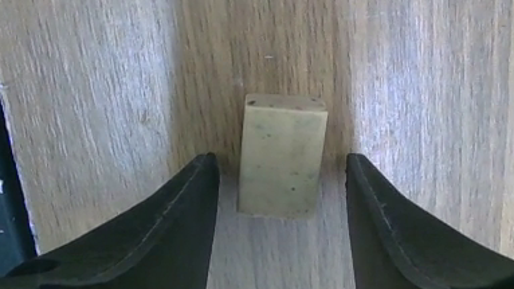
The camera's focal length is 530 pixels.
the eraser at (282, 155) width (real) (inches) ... 0.8
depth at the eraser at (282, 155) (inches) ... 5.5
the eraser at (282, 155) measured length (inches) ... 1.3
